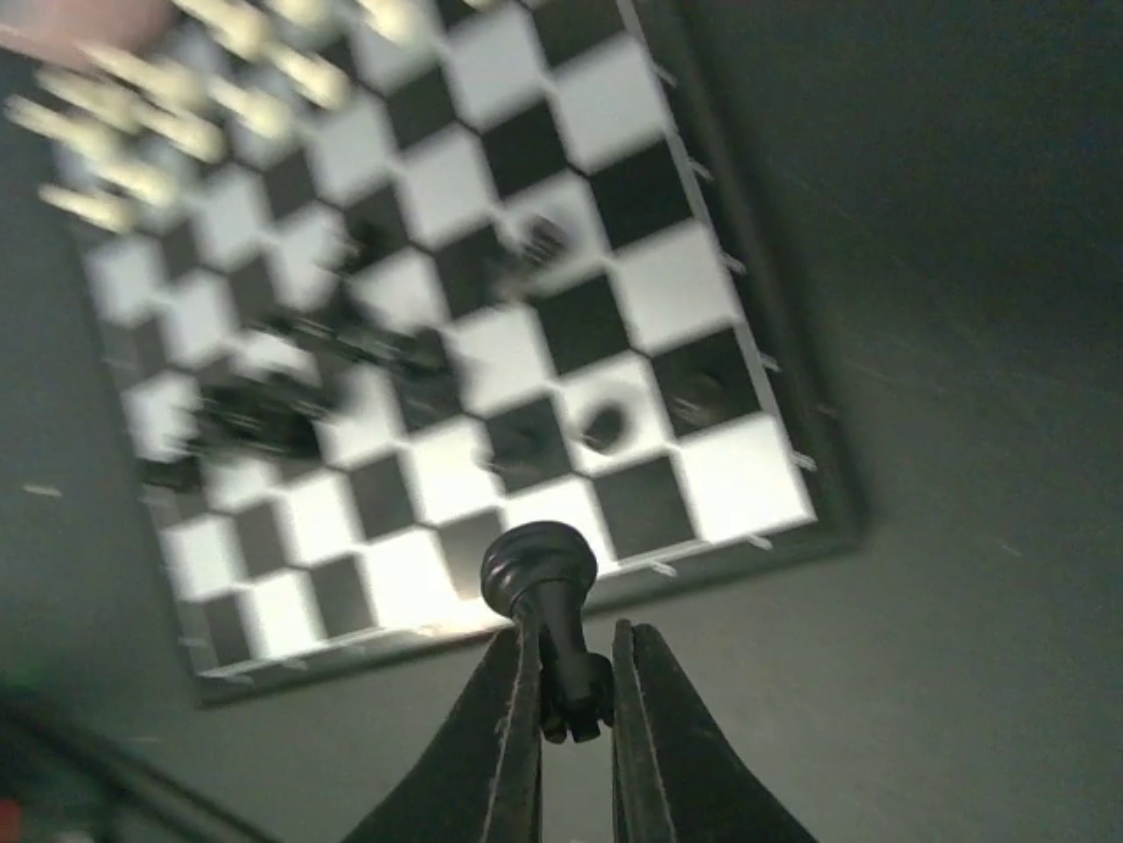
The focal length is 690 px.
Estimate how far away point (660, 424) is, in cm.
21.9
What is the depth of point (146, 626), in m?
0.326
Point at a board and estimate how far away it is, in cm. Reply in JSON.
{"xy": [567, 113], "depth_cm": 22.7}
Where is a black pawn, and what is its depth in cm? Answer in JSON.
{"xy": [606, 425], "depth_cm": 22.2}
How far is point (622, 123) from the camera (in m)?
0.220
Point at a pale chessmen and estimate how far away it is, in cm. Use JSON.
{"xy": [92, 139], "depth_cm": 29.8}
